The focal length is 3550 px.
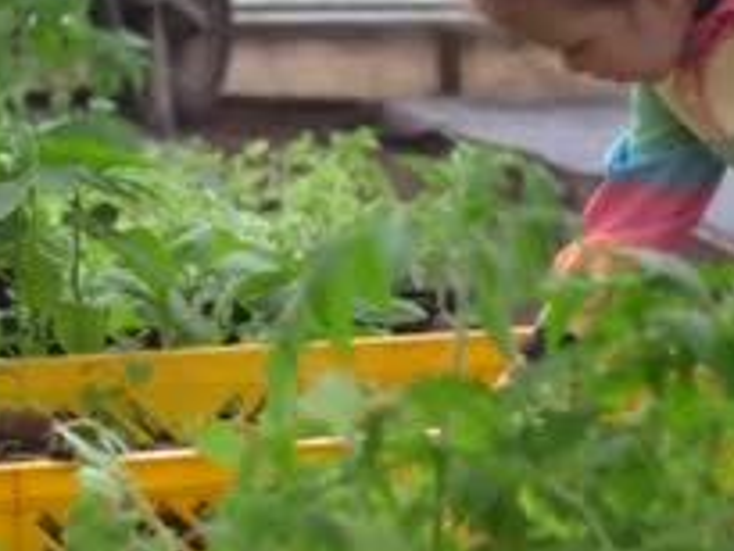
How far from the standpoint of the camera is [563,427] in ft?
6.62

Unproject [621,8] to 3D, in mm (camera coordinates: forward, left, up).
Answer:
(3027, -218, 228)

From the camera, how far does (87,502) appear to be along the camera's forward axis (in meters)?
2.35

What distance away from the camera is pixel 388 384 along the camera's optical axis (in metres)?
3.77

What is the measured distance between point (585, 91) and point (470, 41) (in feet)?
1.23

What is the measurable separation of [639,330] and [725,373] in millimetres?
62

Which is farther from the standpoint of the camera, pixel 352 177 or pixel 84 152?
pixel 352 177

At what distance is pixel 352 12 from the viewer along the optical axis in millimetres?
10584

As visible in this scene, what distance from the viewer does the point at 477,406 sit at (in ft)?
6.67

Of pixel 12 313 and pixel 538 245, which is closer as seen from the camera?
pixel 538 245

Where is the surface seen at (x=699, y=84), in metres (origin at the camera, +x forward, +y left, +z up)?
(3.25, -0.31, 0.18)

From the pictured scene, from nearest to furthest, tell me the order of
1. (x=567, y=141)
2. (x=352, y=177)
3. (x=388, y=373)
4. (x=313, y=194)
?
(x=388, y=373) → (x=313, y=194) → (x=352, y=177) → (x=567, y=141)

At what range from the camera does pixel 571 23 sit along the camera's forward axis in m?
3.00

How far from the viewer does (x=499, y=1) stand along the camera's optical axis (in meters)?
2.98

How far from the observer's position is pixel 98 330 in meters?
3.91

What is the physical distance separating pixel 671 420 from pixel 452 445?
134mm

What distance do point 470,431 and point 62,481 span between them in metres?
1.33

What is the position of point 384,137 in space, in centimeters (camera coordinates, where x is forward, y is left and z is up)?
(979, -5, 38)

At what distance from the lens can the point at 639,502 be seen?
2052 mm

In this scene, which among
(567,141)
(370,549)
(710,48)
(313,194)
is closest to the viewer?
(370,549)

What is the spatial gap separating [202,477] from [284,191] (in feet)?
8.22

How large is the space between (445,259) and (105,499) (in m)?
0.47

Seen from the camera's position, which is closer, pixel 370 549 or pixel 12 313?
pixel 370 549
